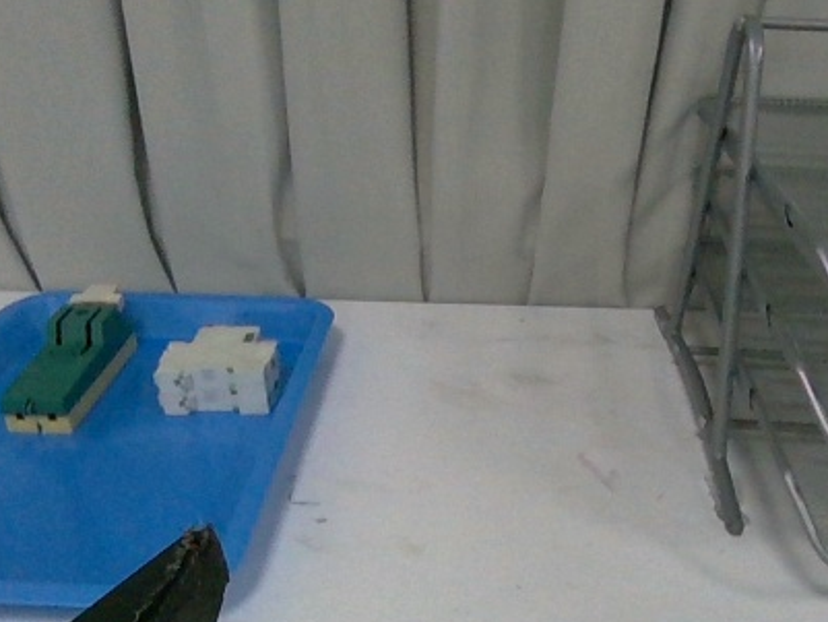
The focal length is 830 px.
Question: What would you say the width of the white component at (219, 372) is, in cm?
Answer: About 8.5 centimetres, judging by the image.

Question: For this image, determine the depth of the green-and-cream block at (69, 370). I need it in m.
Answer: About 0.585 metres from the camera.

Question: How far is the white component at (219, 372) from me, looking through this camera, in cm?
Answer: 57.5 centimetres, roughly.

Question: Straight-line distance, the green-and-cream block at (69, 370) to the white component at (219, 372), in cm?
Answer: 11.1 centimetres

